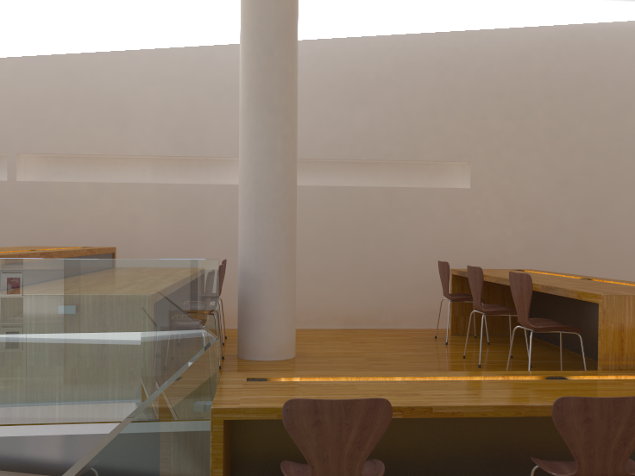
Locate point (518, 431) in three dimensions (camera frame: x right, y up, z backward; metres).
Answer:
(0.99, -0.95, -3.74)

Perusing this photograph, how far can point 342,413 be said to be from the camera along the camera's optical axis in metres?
2.65

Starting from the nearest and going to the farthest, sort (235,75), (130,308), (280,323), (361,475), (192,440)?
(361,475) → (192,440) → (130,308) → (280,323) → (235,75)

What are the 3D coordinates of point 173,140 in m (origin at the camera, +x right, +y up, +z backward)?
(-1.36, 0.92, -7.29)

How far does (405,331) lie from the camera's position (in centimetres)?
722

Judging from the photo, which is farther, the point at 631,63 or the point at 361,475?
the point at 631,63

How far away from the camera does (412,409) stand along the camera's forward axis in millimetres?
2967

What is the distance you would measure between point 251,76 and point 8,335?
8.84ft

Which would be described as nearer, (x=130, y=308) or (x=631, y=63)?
(x=130, y=308)

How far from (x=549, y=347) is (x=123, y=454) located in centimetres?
490

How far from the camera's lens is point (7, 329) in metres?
3.54

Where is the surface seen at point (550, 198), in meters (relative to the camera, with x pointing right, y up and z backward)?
(2.30, 0.39, -7.54)

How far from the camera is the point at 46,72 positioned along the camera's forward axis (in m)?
7.21

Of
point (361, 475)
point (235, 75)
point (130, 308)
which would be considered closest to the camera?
point (361, 475)

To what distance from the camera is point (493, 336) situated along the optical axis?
22.6 feet

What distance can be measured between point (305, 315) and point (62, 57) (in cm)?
333

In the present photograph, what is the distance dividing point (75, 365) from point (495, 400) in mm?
1921

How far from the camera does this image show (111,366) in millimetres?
3605

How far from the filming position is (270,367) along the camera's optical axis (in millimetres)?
5158

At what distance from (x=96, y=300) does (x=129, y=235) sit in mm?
3756

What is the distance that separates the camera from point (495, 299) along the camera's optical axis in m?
6.98

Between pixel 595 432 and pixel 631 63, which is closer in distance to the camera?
pixel 595 432

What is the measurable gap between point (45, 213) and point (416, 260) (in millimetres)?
3548
